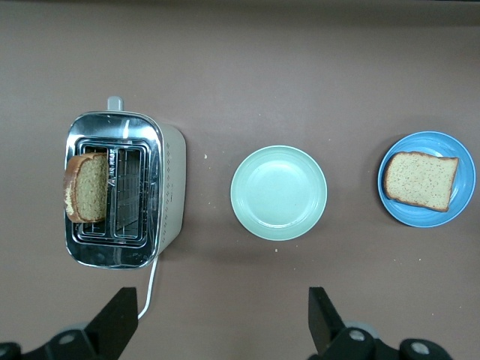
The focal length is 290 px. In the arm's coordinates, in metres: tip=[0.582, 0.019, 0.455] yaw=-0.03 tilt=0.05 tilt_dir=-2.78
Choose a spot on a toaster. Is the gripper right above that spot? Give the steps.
Toaster: pixel (171, 181)
Spot straight below the gripper: (247, 189)
Error right in the image ≈ -0.127 m
Error up in the image ≈ 0.032 m
Image right, in the arm's axes = (cos(yaw), sin(yaw)) = (cos(-0.03), sin(-0.03)) = (1.000, -0.030)
Image up, in the arm's axes = (-sin(yaw), cos(yaw)) = (0.030, 1.000)
Move = error right × image right + error up × image up = -0.127 × (1.000, -0.030) + 0.032 × (0.030, 1.000) = (-0.126, 0.036) m
New position = tip + move = (0.582, 0.019) + (-0.126, 0.036) = (0.456, 0.055) m
Distance to move = √((-0.126)² + 0.036²) = 0.131 m
Lined up (within 0.02 m)? 0.131 ≥ 0.02, so no
